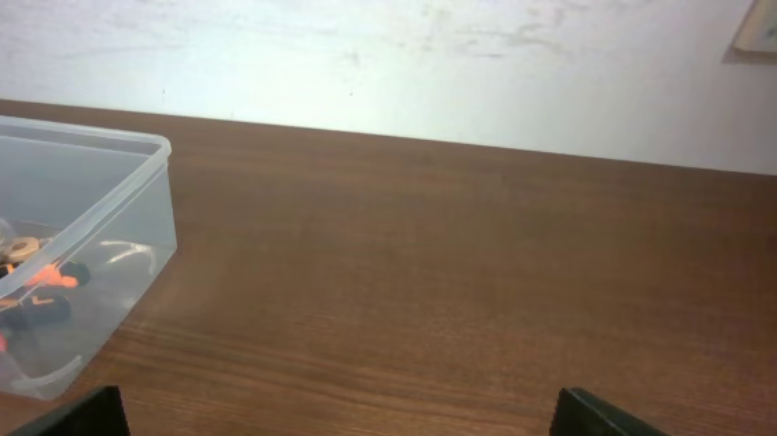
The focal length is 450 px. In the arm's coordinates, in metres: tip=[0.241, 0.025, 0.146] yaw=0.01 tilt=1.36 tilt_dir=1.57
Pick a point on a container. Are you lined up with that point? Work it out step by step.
Container: at (70, 180)
Where the gripper would land if lowered vertically: below the image
Gap right in the image: about -0.225 m
Gap up in the image: about 0.282 m
Image right, in the arm's axes = (cos(yaw), sin(yaw)) = (cos(0.01), sin(0.01)) = (1.000, 0.010)
Image up, in the arm's axes = (-sin(yaw), cos(yaw)) = (-0.010, 1.000)
Move = gap right * image right + gap up * image up = -0.225 * (1.000, 0.010) + 0.282 * (-0.010, 1.000) = (-0.228, 0.280) m
New position = tip + move = (0.241, 0.025) + (-0.228, 0.280) = (0.013, 0.305) m
Length of the move = sqrt((-0.228)^2 + 0.280^2) = 0.361 m
Lined up (within 0.02 m)? 0.361 >= 0.02, so no
